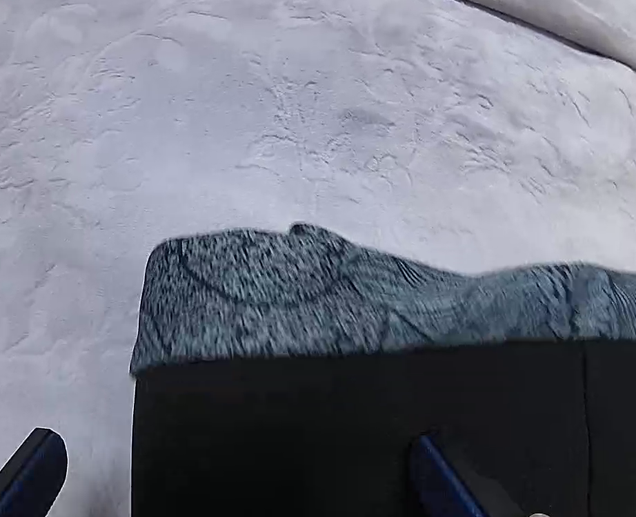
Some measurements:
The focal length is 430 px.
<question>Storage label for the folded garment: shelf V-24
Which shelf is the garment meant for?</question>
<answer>The garment goes on shelf V-24.</answer>
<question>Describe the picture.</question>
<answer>A black garment with a grey-blue patterned band lies on a pale, textured cover, with dark gripper fingers at the bottom of the view.</answer>
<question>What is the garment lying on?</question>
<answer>A pale, textured cover</answer>
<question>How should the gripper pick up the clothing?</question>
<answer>Pinch the fabric gently at an edge and lift slowly so it doesn't bunch up.</answer>
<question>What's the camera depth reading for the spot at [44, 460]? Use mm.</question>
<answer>80 mm</answer>
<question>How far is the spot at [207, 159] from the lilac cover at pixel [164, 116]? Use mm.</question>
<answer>33 mm</answer>
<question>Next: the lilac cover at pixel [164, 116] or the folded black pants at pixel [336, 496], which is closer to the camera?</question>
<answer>the folded black pants</answer>
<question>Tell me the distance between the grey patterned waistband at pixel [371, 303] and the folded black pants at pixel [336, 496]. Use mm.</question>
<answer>52 mm</answer>
